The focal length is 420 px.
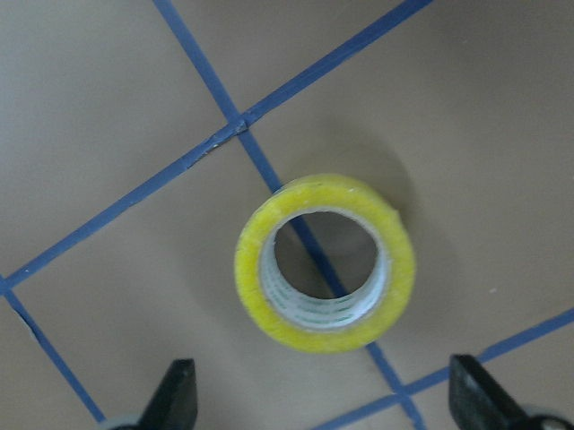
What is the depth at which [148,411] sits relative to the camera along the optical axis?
0.370ft

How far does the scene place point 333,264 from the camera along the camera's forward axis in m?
0.34

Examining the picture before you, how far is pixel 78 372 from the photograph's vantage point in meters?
0.41

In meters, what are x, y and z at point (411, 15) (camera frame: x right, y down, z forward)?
(0.089, -0.145, 0.303)

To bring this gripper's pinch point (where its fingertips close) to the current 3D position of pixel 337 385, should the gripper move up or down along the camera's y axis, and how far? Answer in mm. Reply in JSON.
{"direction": "down", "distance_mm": 103}

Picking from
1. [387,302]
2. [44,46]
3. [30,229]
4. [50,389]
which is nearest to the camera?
[387,302]

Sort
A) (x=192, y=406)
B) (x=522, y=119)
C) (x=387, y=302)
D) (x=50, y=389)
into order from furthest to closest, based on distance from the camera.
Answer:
(x=50, y=389) → (x=522, y=119) → (x=387, y=302) → (x=192, y=406)

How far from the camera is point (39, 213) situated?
0.37 metres

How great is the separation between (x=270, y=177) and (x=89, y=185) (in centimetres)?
15.8

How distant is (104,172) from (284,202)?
0.18 m

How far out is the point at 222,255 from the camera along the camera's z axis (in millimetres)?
368

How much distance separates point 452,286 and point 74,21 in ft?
1.24

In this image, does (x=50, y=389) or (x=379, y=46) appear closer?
(x=379, y=46)

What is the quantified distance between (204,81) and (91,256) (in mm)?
189

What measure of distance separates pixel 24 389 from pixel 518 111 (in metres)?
0.52

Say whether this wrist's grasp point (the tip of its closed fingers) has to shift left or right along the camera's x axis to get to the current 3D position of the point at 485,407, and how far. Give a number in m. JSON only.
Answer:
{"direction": "right", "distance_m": 0.044}

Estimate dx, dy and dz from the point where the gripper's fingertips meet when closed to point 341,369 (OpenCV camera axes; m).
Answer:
(0.037, 0.086, 0.228)

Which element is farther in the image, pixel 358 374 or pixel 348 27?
pixel 358 374

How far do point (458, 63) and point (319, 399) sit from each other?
318mm

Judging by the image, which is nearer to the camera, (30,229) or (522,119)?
(522,119)

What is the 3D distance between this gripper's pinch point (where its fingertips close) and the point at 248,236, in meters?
0.14

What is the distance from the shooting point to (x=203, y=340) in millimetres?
390

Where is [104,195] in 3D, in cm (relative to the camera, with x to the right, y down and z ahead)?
(-16.0, -1.7, 36.2)

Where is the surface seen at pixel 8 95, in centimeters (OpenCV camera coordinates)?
(-23.4, -10.0, 34.6)

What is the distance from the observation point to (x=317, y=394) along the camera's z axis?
1.301 ft

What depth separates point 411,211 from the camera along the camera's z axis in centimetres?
34.3

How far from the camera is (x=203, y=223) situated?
1.184 feet
